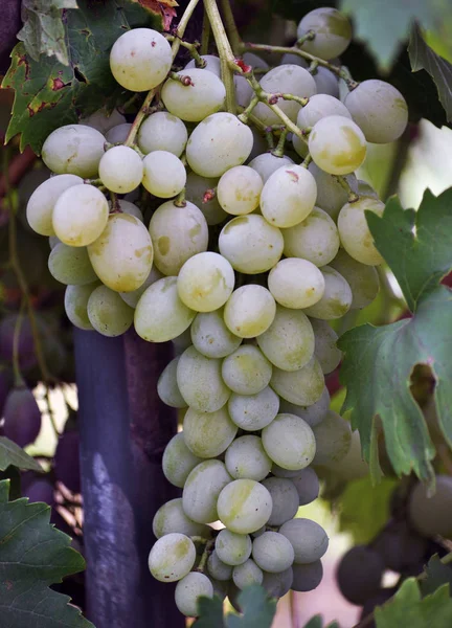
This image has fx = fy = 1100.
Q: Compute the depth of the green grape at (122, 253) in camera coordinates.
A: 340 mm
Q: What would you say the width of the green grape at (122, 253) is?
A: 20 mm
